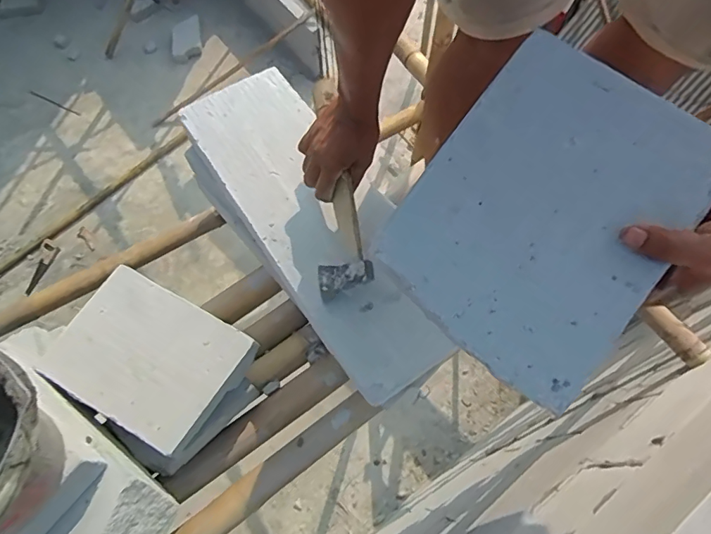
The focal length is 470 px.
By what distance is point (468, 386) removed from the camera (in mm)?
2407

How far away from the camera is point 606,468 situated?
2.586 ft

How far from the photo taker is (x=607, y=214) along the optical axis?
37.1cm

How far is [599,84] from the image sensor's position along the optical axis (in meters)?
0.390

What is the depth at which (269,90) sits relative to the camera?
83.3cm

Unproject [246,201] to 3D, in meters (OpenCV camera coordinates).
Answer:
(-0.169, -0.102, 0.725)

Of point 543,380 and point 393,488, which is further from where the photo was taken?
point 393,488

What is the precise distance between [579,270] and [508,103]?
15.0 cm

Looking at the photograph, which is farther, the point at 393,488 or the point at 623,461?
the point at 393,488

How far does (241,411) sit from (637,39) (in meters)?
0.801

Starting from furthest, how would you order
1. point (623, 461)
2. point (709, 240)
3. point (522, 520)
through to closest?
point (522, 520)
point (623, 461)
point (709, 240)

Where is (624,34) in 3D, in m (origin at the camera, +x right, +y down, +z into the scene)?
(0.348, -0.301, 0.606)

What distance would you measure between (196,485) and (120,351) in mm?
256

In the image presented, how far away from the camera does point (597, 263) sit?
36.6 centimetres

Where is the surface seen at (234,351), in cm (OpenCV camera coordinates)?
(-18.4, 12.7, 70.9)

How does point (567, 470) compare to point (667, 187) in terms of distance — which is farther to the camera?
point (567, 470)

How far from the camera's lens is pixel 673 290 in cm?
39.4

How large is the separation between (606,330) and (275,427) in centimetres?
60.4

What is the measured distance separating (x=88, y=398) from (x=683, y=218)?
2.425ft

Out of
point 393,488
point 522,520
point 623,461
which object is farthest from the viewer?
point 393,488

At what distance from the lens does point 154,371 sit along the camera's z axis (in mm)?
696

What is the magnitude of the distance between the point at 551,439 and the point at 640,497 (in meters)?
0.627

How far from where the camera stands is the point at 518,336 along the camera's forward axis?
1.190 feet
